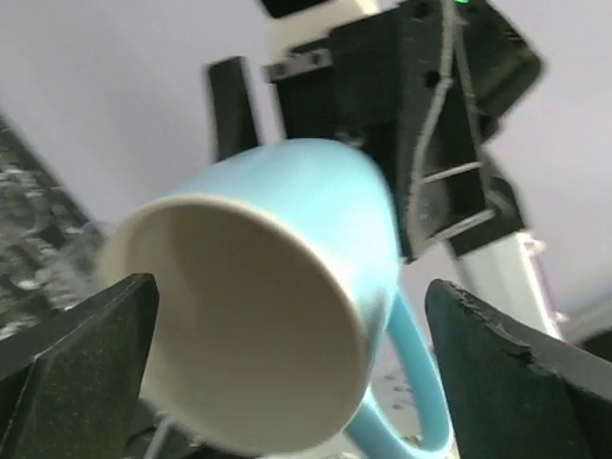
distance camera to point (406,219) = 18.6 centimetres
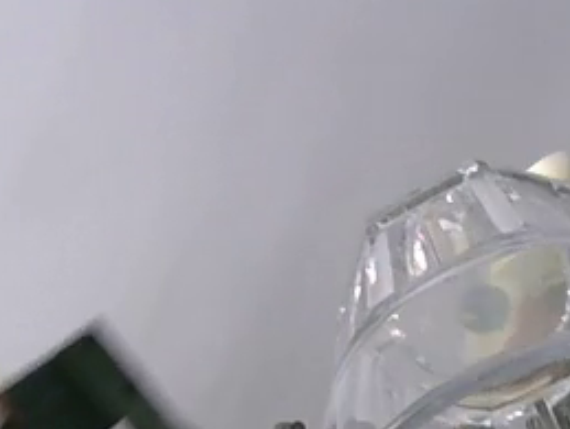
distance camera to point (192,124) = 88.9 centimetres
